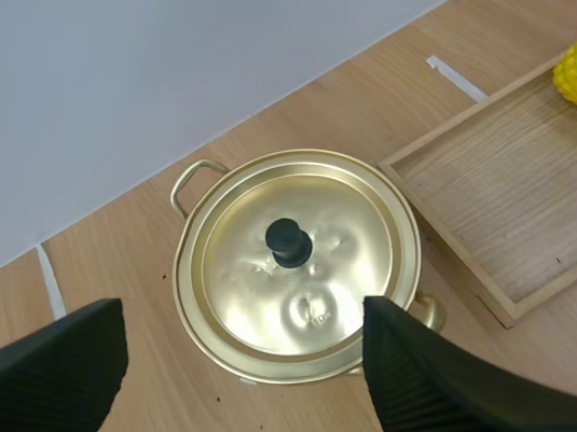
> What gripper opening do I need for the black knob @ (288,241) (cm)?
2.3
> Please report the distance between the lens and the black knob @ (288,241). (in cm)
26.0
> How big is the black knob @ (288,241) along its longest side (cm)?
3.4
> What distance is there between the wooden tray @ (513,185) and the black knob @ (288,241) (cm)?
20.3
> Tell me how far into the scene the wooden tray @ (513,185) sits, measured from the camera. (in cm)
33.9
